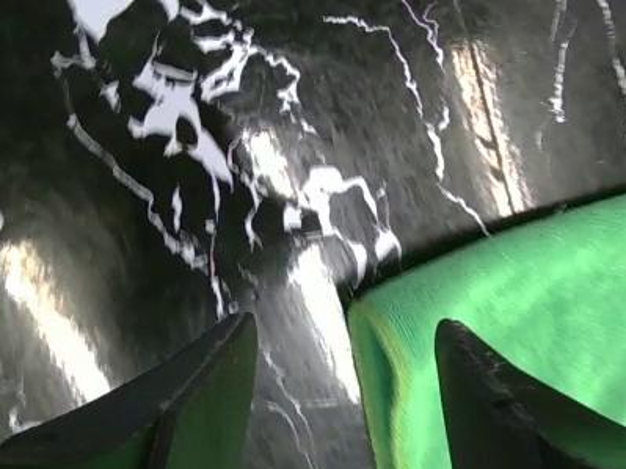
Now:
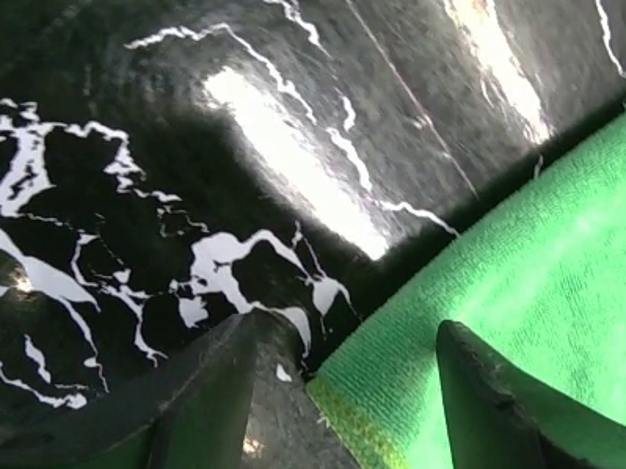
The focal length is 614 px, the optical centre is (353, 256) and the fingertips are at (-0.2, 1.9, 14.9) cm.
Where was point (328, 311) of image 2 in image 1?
[383, 258]
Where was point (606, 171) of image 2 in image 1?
[609, 223]
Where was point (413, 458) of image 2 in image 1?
[414, 391]
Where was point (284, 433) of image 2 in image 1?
[318, 343]
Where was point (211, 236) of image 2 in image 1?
[325, 168]
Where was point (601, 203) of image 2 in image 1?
[599, 248]
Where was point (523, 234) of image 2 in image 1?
[541, 246]
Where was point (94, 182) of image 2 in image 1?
[267, 99]
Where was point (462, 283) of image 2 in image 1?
[488, 265]
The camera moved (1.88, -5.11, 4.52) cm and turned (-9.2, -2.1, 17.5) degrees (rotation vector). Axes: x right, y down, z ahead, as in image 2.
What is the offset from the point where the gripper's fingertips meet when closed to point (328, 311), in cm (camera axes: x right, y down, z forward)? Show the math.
Same point in image 1: (383, 258)
Lens distortion: small
Without the rotation = (383, 258) rotated by (9.2, 2.1, -17.5) degrees = (390, 147)
Shift in y = 147 - 311 = -164 px
Pixels from centre = 147 - 256 = -109 px
Depth = (focal length × move down - pixels from centre × move ahead) / shift = (614 × (-5.11) - (-109) × 4.52) / (-164) = (-3137.54 - (-492.68)) / (-164) = -2644.86 / (-164) = 16.1 cm
Right of the camera = (x - centre x) × depth / focal length = (328 - 353) × 16.1 / 614 = -0.7 cm
Down from the camera = (y - centre y) × depth / focal length = (311 - 256) × 16.1 / 614 = 1.4 cm
Offset = (right, down, depth) - fingertips = (-0.7, 1.4, 16.1) - (-0.2, 1.9, 14.9) = (-0.5, -0.5, 1.2) cm
Would the fingertips close on that exact spot? maybe
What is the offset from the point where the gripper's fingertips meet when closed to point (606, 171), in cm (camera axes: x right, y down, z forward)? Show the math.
Same point in image 1: (609, 223)
Lens distortion: small
Without the rotation = (609, 223) rotated by (9.2, 2.1, -17.5) degrees = (606, 39)
Shift in y = 39 - 171 = -132 px
Pixels from centre = 39 - 256 = -217 px
Depth = (focal length × move down - pixels from centre × move ahead) / shift = (614 × (-5.11) - (-217) × 4.52) / (-132) = (-3137.54 - (-980.84)) / (-132) = -2156.7 / (-132) = 16.3 cm
Right of the camera = (x - centre x) × depth / focal length = (606 - 353) × 16.3 / 614 = 6.7 cm
Down from the camera = (y - centre y) × depth / focal length = (171 - 256) × 16.3 / 614 = -2.3 cm
Offset = (right, down, depth) - fingertips = (6.7, -2.3, 16.3) - (-0.2, 1.9, 14.9) = (6.9, -4.2, 1.4) cm
Would the fingertips close on that exact spot? no
